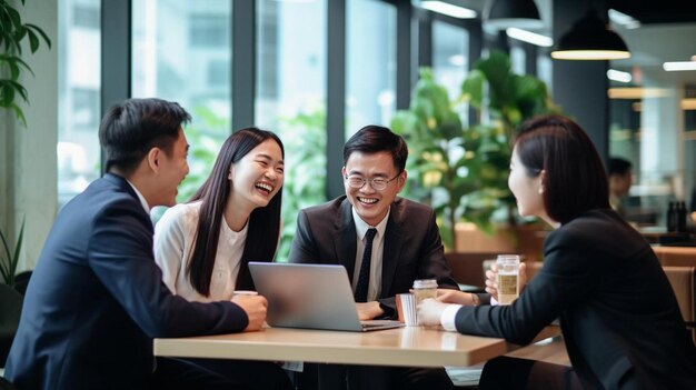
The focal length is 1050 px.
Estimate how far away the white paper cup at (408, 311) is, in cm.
325.4
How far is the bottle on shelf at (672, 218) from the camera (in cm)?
773.4
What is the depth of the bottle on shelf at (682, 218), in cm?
764.8
